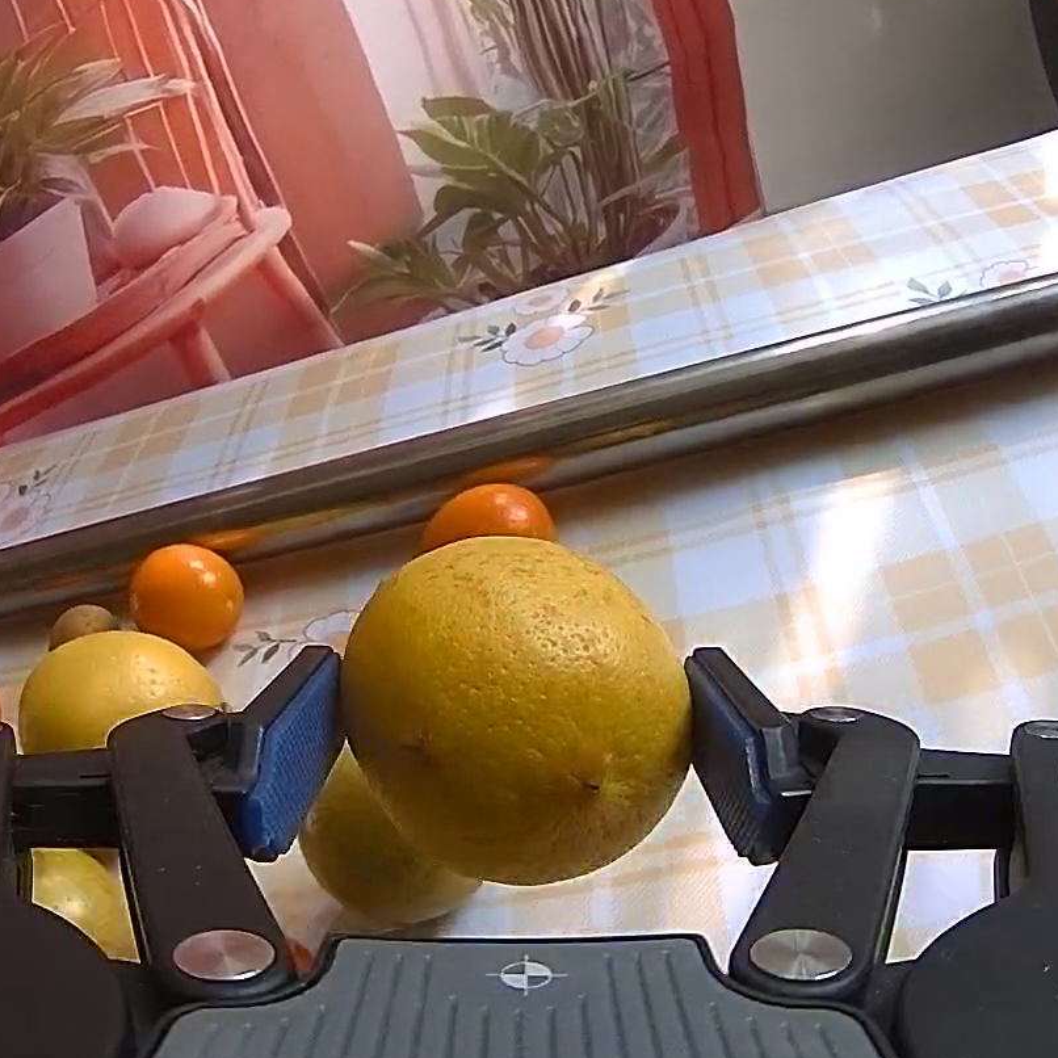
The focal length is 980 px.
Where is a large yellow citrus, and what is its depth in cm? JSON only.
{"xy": [517, 709], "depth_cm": 11.5}
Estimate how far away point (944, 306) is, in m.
0.291
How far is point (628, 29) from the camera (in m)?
0.855
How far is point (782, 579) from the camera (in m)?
0.264
